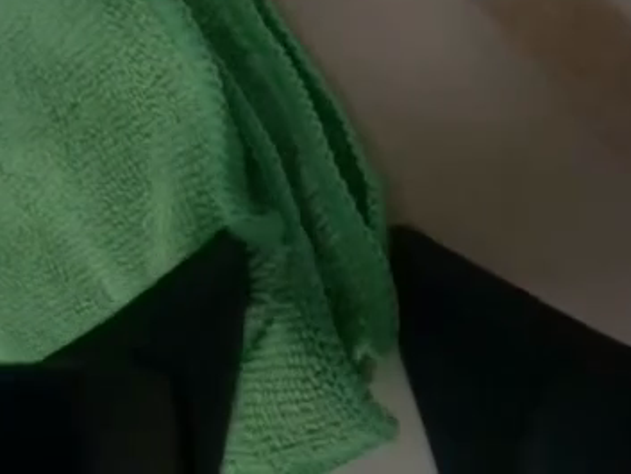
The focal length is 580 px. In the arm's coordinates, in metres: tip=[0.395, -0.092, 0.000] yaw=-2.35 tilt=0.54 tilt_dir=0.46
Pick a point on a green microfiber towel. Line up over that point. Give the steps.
Green microfiber towel: at (27, 104)
Going straight down, the gripper lands at: (329, 258)
Offset right in the picture ≈ -0.061 m
Offset up in the picture ≈ 0.028 m
Picture right, in the arm's axes = (cos(yaw), sin(yaw)) = (cos(-2.35), sin(-2.35)) = (-0.703, -0.711)
Picture up, in the arm's axes = (-sin(yaw), cos(yaw)) = (0.711, -0.703)
Move = offset right × picture right + offset up × picture up = -0.061 × (-0.703, -0.711) + 0.028 × (0.711, -0.703) = (0.063, 0.024) m
Target = tip + move = (0.395, -0.092) + (0.063, 0.024) = (0.458, -0.068) m
Length of the move = √(0.063² + 0.024²) = 0.067 m
Lined up before moving (within 0.02 m)? 0.067 ≥ 0.02, so no
